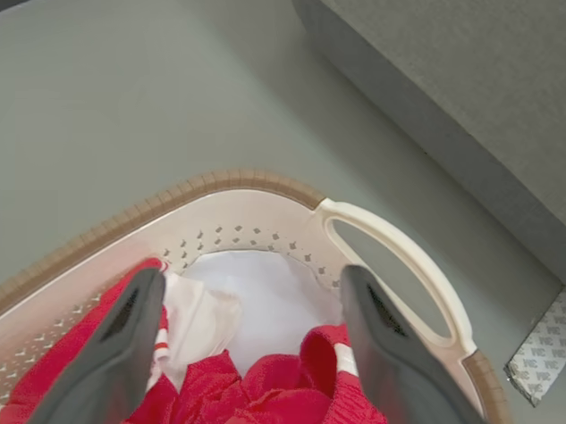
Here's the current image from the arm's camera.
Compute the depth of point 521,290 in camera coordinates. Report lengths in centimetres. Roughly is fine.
About 44 cm.
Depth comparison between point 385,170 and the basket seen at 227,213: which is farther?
Point 385,170.
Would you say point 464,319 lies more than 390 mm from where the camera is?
No.
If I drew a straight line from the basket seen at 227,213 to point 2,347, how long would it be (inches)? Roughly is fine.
About 6 in.
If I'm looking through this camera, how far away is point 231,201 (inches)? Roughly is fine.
About 11 in.
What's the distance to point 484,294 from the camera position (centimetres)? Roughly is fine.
About 43 cm.
